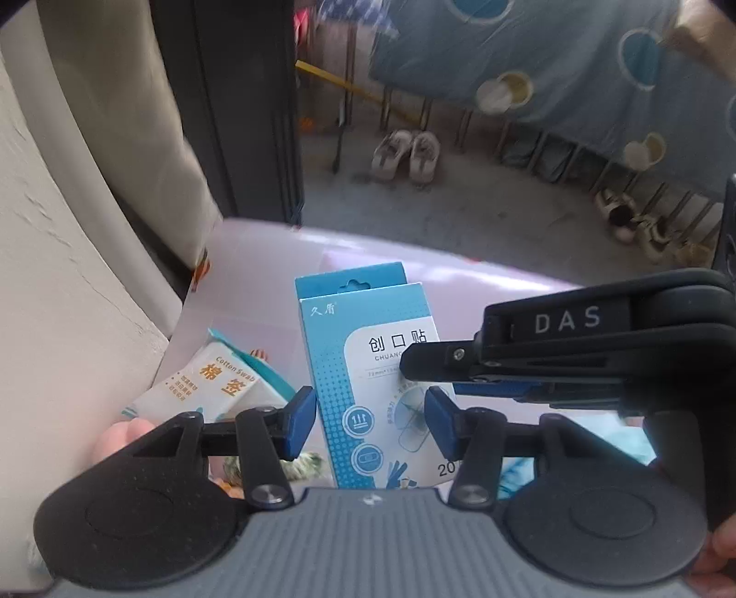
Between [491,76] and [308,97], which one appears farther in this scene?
[308,97]

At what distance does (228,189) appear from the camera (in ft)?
1.488

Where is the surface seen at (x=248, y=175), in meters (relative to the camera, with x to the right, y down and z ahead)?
(-0.206, -0.231, 0.502)

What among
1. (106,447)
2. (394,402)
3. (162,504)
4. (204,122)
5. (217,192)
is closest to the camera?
(162,504)

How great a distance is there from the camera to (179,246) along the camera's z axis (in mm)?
298

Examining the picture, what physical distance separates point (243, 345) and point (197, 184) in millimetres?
154

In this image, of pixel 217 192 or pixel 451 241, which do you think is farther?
pixel 451 241

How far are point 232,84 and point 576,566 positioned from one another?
53.1 cm

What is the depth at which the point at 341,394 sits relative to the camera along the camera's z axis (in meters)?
0.147

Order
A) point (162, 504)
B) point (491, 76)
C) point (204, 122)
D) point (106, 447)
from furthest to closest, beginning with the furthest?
point (491, 76)
point (204, 122)
point (106, 447)
point (162, 504)

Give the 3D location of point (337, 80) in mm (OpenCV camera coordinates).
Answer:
(-122, -785, 946)

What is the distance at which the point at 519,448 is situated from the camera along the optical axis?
81mm

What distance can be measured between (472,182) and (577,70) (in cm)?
56.0

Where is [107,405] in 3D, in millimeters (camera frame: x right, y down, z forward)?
(-221, 75, 213)

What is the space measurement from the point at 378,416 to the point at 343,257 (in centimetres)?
23.6

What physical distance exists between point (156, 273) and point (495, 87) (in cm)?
109.1

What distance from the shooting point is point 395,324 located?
0.530 feet

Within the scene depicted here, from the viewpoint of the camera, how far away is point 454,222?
0.965m

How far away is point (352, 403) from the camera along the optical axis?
0.146 meters

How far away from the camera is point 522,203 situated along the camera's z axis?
3.445ft

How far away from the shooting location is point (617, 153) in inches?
35.04

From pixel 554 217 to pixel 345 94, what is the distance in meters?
0.845

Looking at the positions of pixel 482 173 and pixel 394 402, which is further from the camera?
pixel 482 173
